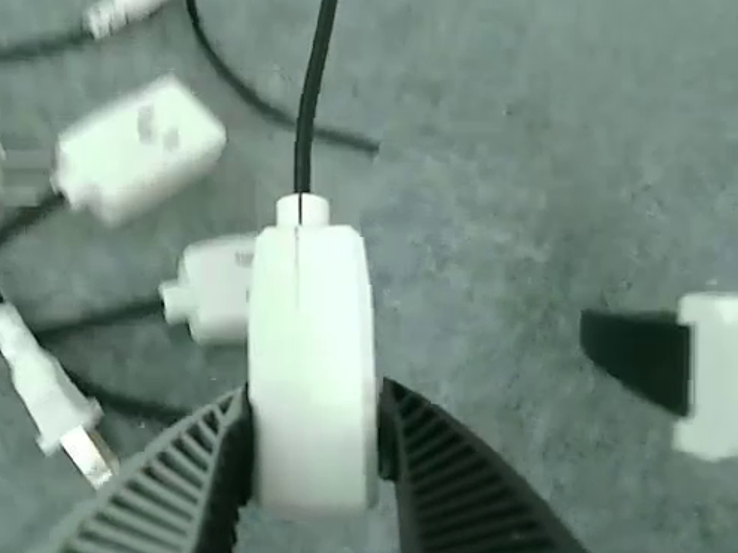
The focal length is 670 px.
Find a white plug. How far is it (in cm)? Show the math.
Pixel: (148, 143)
Opposite edges: (64, 193), (208, 111)
Apparent size = √((208 − 64)² + (193 − 111)²) = 166 px
Physical size ≈ 5.8 cm
Depth = focal length × physical size / apparent size = 670 × 5.8 / 166 = 23.4 cm
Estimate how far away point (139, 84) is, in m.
0.257
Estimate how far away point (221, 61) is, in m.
0.277
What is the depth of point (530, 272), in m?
0.287
